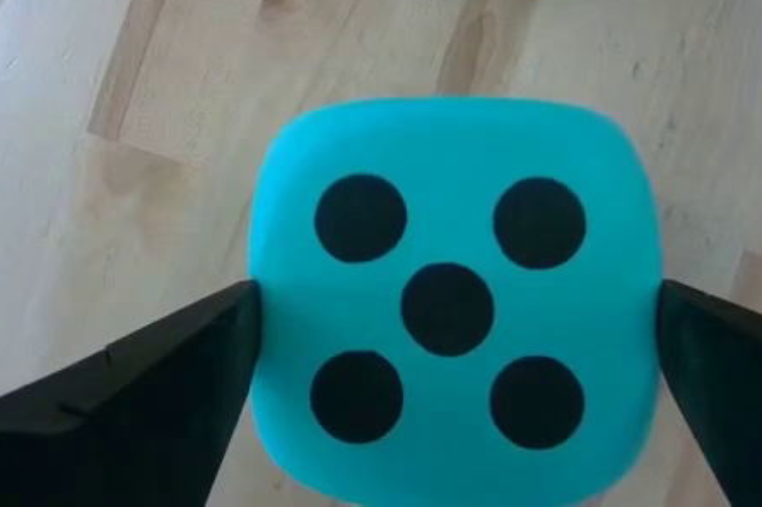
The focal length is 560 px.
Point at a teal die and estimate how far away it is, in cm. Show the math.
Location: (458, 248)
Opposite edges: (263, 301), (655, 301)
Span in pixels = 655 - 263 = 392 px
True span ≈ 7.4 cm
Depth = focal length · true span / span in pixels = 560 · 7.4 / 392 = 10.6 cm
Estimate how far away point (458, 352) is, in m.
0.103
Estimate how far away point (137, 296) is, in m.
0.185
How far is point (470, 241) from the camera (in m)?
0.105
